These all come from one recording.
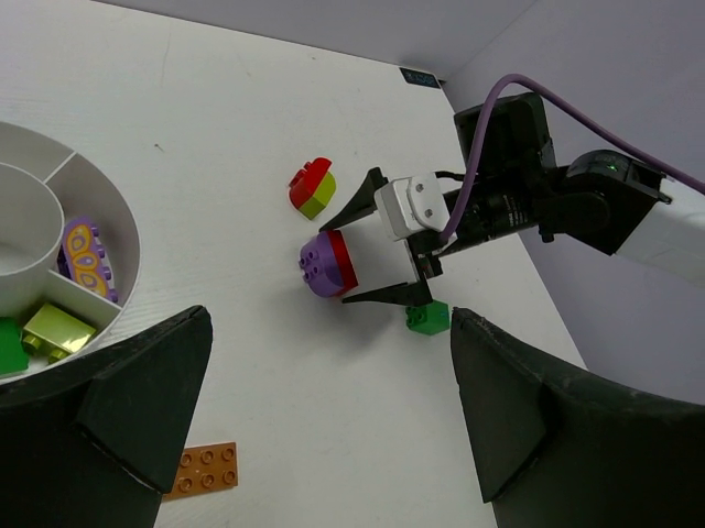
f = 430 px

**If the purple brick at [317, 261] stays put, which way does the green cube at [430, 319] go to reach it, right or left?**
left

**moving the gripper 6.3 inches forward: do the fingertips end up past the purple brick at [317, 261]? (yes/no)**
no

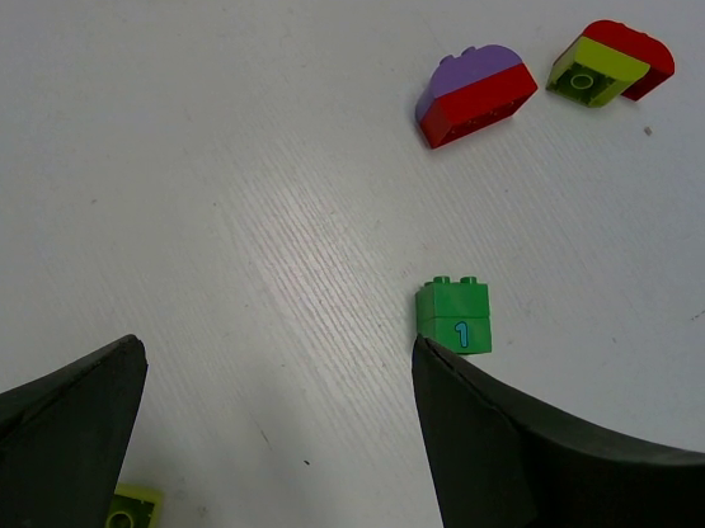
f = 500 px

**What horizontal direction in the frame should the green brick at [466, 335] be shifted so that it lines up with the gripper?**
left

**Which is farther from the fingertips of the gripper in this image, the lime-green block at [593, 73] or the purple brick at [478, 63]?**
lime-green block

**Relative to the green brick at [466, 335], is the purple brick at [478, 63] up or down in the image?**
up

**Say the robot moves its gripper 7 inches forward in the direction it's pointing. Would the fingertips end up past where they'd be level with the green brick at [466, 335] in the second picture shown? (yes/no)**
yes

